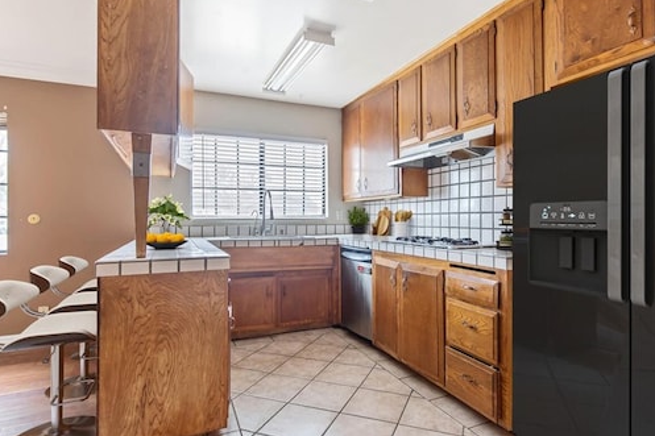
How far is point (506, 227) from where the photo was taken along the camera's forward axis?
2.54 meters

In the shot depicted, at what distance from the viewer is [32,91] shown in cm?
344

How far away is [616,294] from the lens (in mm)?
1299

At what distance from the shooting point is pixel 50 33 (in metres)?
2.74

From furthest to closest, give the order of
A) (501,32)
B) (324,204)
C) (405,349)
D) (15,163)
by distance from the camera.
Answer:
(324,204) > (15,163) > (405,349) > (501,32)

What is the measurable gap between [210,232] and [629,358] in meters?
3.61

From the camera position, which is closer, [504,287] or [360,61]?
[504,287]

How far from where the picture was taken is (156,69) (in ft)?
5.73

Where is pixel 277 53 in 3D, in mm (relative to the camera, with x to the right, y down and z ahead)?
(-384, -1291, 3006)

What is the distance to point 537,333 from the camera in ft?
5.34

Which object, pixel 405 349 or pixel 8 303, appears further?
pixel 405 349

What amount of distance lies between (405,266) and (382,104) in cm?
173

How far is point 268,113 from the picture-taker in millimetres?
4244

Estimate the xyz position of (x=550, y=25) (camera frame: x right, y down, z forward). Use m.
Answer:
(1.19, -1.03, 1.97)

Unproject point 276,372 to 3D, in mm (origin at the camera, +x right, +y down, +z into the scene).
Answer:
(-362, 1108, 2797)

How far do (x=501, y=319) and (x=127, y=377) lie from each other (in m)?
1.78

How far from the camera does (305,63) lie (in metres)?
2.96

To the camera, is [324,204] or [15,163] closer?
[15,163]

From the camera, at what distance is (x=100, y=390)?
172 centimetres

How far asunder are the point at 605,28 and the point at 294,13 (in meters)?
1.69

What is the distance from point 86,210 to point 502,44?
11.9ft

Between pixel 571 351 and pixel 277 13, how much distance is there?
7.86ft

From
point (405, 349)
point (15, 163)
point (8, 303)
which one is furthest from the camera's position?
point (15, 163)
